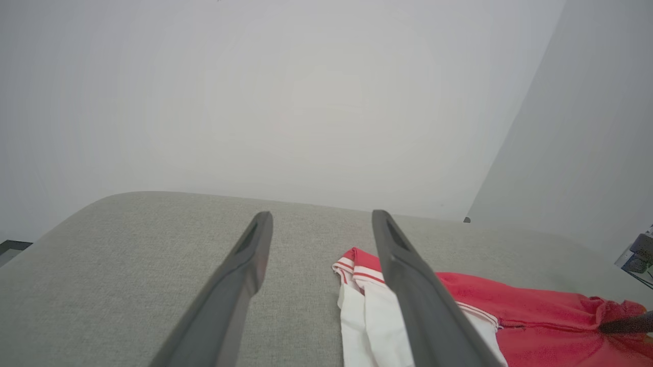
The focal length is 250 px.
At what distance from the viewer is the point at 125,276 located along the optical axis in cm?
27.4

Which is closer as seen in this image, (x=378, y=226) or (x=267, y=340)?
(x=378, y=226)

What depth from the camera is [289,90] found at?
0.54 m

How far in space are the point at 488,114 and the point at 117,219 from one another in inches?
31.75

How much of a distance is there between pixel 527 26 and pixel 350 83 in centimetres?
42.6

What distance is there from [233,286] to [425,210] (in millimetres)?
759

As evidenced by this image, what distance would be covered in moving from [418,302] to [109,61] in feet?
2.17

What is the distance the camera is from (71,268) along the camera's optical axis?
0.905 ft

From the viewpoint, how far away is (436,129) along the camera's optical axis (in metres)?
0.63

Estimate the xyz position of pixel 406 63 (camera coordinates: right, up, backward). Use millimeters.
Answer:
(179, 250, -548)

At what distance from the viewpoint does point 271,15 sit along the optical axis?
47.4 cm

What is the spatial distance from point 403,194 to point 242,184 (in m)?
0.44

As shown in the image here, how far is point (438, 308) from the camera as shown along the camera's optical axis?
63 millimetres

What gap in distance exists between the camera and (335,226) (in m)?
0.42

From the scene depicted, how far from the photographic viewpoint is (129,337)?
0.706 ft

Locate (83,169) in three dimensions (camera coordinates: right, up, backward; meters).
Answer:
(-0.571, 0.019, -0.582)

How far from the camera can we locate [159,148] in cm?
57.4

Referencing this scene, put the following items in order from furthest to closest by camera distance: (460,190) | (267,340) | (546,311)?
(460,190), (546,311), (267,340)

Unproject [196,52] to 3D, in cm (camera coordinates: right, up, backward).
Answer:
(-25.1, 24.5, -48.8)

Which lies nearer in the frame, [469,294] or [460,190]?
[469,294]

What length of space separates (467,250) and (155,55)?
67.5 centimetres

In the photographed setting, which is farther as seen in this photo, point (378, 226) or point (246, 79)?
point (246, 79)

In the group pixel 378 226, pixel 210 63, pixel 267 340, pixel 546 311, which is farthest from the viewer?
pixel 210 63
